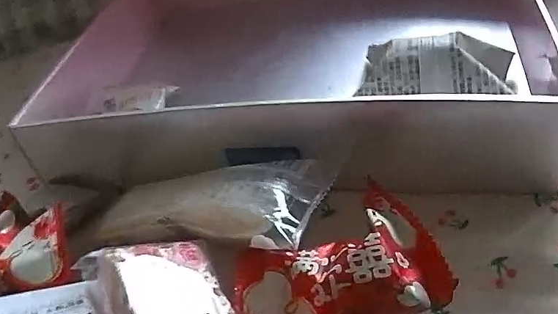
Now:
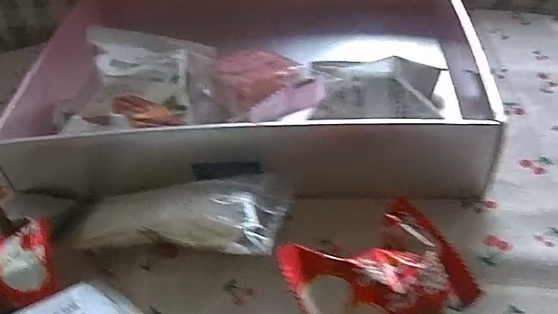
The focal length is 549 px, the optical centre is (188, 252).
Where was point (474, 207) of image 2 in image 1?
[549, 205]
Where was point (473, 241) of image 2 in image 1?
[547, 245]
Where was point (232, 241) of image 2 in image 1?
[259, 233]
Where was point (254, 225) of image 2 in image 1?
[284, 215]
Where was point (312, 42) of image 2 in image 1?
[372, 26]
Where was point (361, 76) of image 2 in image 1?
[418, 46]
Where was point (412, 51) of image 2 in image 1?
[480, 33]
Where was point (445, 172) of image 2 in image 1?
[514, 162]
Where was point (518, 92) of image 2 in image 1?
out of view
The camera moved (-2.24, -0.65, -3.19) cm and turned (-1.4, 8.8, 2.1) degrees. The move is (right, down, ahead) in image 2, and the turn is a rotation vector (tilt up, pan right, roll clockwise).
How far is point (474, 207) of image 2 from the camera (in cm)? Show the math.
Same point in image 1: (549, 205)
Lens distortion: too large to triangulate
Depth by eye: about 22.8 cm
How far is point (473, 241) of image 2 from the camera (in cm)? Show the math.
Same point in image 1: (547, 245)
Lens distortion: too large to triangulate
Depth by eye: about 21.5 cm
